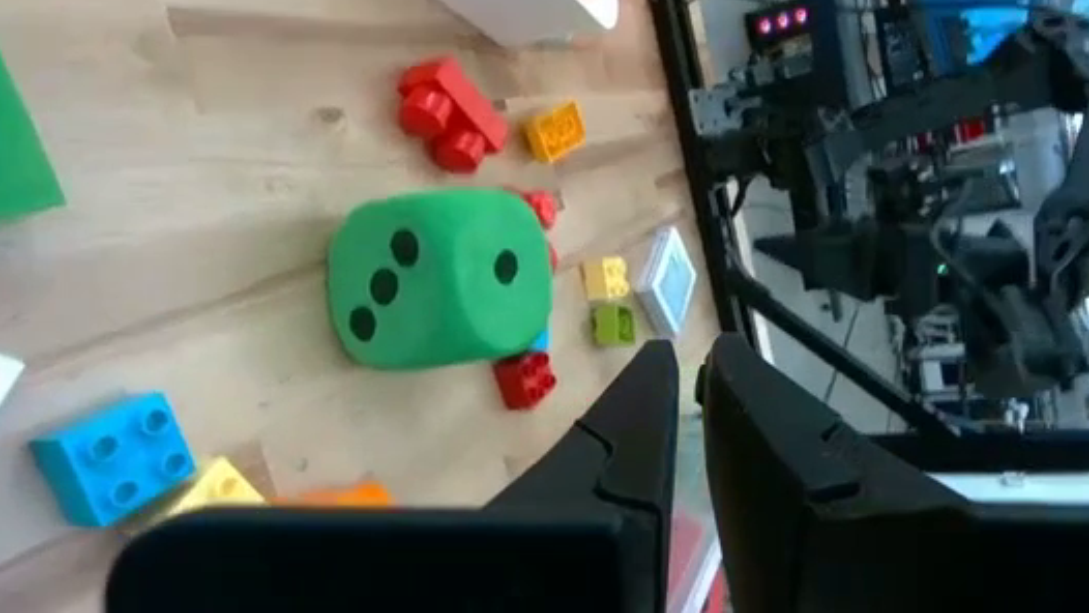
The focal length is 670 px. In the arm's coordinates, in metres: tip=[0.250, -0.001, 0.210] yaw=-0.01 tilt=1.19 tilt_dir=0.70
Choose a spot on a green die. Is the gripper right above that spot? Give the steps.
Green die: pixel (442, 282)
Going straight down, the gripper lands at: (27, 407)
Gap right in the picture ≈ 0.104 m
Gap up in the picture ≈ 0.055 m
Picture right, in the arm's axes = (cos(yaw), sin(yaw)) = (cos(-0.01), sin(-0.01)) = (1.000, -0.010)
Picture up, in the arm's axes = (-sin(yaw), cos(yaw)) = (0.010, 1.000)
Move = gap right × picture right + gap up × picture up = 0.104 × (1.000, -0.010) + 0.055 × (0.010, 1.000) = (0.105, 0.054) m
New position = tip + move = (0.250, -0.001) + (0.105, 0.054) = (0.355, 0.053) m
Distance to move = √(0.105² + 0.054²) = 0.118 m
Lined up (within 0.02 m)? 0.118 ≥ 0.02, so no
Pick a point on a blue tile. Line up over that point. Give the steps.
Blue tile: pixel (114, 458)
Going straight down, the gripper lands at: (27, 407)
Gap right in the picture ≈ 0.018 m
Gap up in the picture ≈ -0.016 m
Picture right, in the arm's axes = (cos(yaw), sin(yaw)) = (cos(-0.01), sin(-0.01)) = (1.000, -0.010)
Picture up, in the arm's axes = (-sin(yaw), cos(yaw)) = (0.010, 1.000)
Move = gap right × picture right + gap up × picture up = 0.018 × (1.000, -0.010) + (-0.016) × (0.010, 1.000) = (0.018, -0.016) m
New position = tip + move = (0.250, -0.001) + (0.018, -0.016) = (0.268, -0.017) m
Distance to move = √(0.018² + (-0.016)²) = 0.024 m
Lined up before the move (within 0.02 m)? 0.024 ≥ 0.02, so no
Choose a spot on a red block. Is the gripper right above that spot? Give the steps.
Red block: pixel (524, 375)
Going straight down, the gripper lands at: (27, 407)
Gap right in the picture ≈ 0.239 m
Gap up in the picture ≈ 0.032 m
Picture right, in the arm's axes = (cos(yaw), sin(yaw)) = (cos(-0.01), sin(-0.01)) = (1.000, -0.010)
Picture up, in the arm's axes = (-sin(yaw), cos(yaw)) = (0.010, 1.000)
Move = gap right × picture right + gap up × picture up = 0.239 × (1.000, -0.010) + 0.032 × (0.010, 1.000) = (0.239, 0.030) m
New position = tip + move = (0.250, -0.001) + (0.239, 0.030) = (0.489, 0.029) m
Distance to move = √(0.239² + 0.030²) = 0.241 m
Lined up (within 0.02 m)? 0.241 ≥ 0.02, so no
